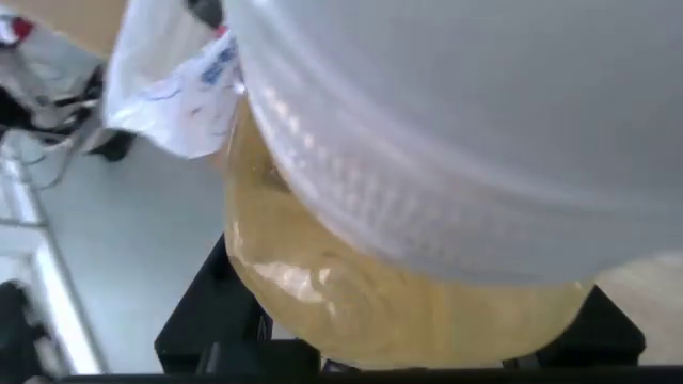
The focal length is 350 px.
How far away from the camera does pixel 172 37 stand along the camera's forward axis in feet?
1.78

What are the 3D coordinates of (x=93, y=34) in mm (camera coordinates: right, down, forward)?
(-589, -374, 816)

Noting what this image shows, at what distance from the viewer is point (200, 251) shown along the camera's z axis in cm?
152.6

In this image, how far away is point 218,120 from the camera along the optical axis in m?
0.51

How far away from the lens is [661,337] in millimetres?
226

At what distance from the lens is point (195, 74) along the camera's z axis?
1.530 ft

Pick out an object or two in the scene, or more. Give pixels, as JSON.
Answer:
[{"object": "bottle", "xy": [406, 288]}]

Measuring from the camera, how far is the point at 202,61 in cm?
47.2

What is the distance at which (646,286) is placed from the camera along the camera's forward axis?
236 millimetres

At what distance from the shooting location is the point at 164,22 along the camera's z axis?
52.8cm

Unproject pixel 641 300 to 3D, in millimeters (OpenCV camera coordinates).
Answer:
(201, 72, 235)
